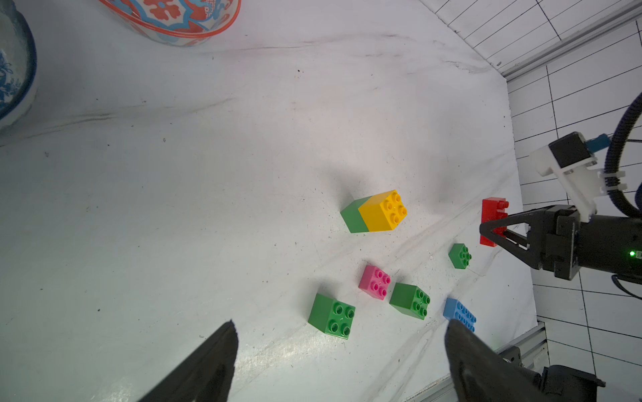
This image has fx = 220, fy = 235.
**Not the length, the width: how wide is the pink cube located at (375, 281)?**
3.7 cm

**Which is nearest the camera out of the blue brick located at (455, 312) and the yellow cube located at (382, 211)?**
The yellow cube

**Which object, the green cube located at (331, 314) or the pink cube located at (375, 281), has more distance to the camera?**
The pink cube

**Roughly how long would you say the green cube located at (331, 314) is?**
4.6 cm

